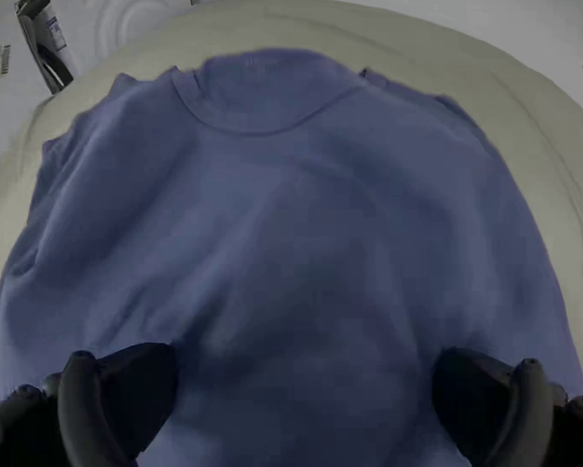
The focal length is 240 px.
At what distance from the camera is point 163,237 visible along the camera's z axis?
106 millimetres

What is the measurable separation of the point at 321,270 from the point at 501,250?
9.5cm

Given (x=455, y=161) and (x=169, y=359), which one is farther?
(x=455, y=161)

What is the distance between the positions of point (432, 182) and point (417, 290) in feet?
0.18

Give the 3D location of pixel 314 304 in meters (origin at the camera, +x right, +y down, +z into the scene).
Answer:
(0.009, 0.027, 0.089)

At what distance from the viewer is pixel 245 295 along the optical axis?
90mm

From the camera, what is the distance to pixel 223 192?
0.365ft

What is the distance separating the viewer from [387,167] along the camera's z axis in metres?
0.11

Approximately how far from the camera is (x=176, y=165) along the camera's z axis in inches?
4.77

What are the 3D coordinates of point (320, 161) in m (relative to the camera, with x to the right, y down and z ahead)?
(0.014, -0.035, 0.113)

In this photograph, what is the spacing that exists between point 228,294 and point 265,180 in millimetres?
54

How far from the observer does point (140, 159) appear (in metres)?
0.12

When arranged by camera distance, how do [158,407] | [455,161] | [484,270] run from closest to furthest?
[158,407] < [484,270] < [455,161]

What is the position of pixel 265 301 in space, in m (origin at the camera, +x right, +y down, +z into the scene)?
(-0.010, 0.025, 0.089)

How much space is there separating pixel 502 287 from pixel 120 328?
0.606 feet

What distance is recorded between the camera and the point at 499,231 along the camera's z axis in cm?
9.6

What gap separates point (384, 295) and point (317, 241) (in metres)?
0.04

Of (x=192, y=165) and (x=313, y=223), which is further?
(x=192, y=165)

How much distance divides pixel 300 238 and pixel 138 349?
0.07m

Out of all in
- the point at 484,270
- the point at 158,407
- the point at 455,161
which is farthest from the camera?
the point at 455,161

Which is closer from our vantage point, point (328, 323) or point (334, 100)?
point (328, 323)

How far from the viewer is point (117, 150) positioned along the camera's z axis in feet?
0.36

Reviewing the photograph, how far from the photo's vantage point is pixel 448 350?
3.06 inches
